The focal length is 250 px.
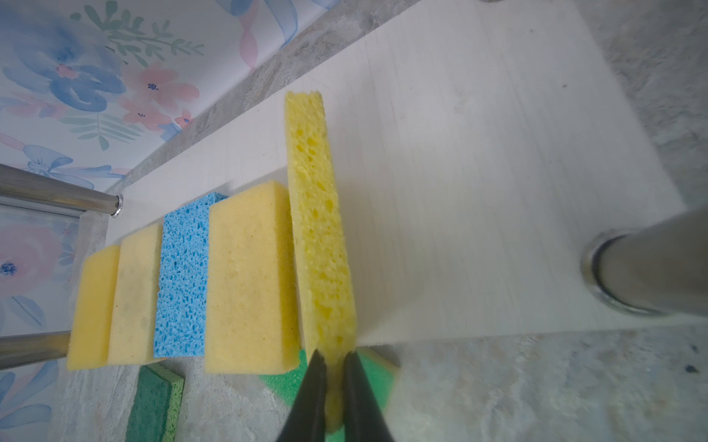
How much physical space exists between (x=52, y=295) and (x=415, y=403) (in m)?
0.785

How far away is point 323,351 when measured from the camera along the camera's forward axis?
3.23 inches

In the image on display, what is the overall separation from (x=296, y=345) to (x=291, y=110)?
123 mm

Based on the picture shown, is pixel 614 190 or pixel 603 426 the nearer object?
pixel 614 190

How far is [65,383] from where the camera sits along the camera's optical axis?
42.1 centimetres

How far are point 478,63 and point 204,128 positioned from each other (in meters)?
0.384

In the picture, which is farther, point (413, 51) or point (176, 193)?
point (176, 193)

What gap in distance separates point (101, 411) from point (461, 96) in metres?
0.605

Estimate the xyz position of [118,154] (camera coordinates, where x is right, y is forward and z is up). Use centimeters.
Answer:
(-47.3, 46.3, 12.5)

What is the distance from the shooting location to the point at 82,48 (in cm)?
29.9

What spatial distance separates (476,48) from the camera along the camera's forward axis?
14.9 cm

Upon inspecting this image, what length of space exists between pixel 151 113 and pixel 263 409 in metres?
0.464

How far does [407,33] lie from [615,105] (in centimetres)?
11.8

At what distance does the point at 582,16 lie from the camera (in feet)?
0.427

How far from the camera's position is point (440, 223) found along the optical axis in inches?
5.40

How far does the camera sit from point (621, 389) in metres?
0.147

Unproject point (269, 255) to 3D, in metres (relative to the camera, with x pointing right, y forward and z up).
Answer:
(-0.056, 0.158, -0.021)

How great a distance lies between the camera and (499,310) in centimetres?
11.9

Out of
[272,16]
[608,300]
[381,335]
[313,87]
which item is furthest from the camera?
[272,16]

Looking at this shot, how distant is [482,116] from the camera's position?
0.140 meters

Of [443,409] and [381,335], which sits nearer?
[381,335]

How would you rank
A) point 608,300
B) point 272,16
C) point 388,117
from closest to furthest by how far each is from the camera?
point 608,300 < point 388,117 < point 272,16

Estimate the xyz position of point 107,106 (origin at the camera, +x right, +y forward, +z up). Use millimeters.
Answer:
(-400, 371, 175)
